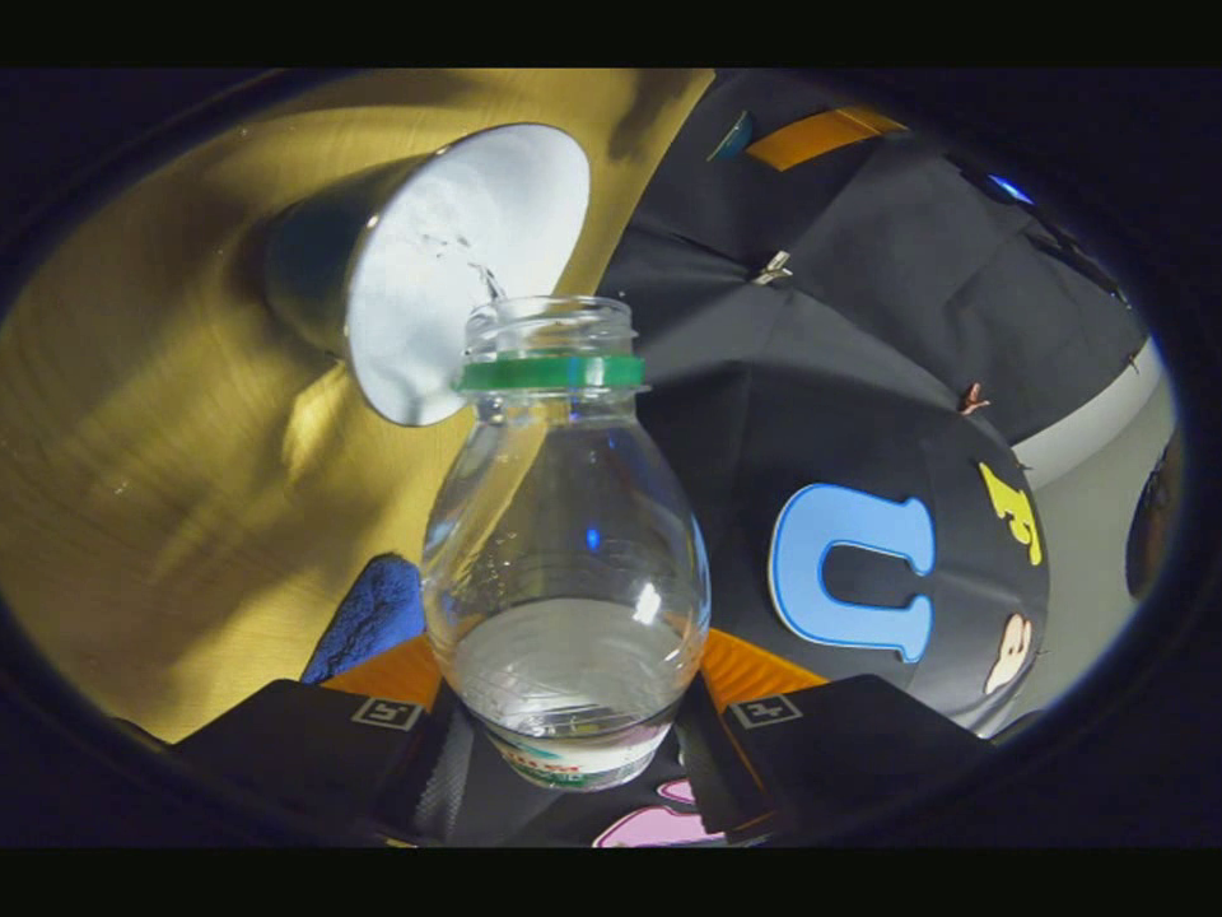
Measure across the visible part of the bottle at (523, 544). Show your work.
Actual span ~ 5.9 cm
Opposite edges: (424, 544), (702, 544)
Span in the image = 702 - 424 = 278 px
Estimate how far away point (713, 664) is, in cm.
9.3
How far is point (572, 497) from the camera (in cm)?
7.4
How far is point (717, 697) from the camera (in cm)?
7.7
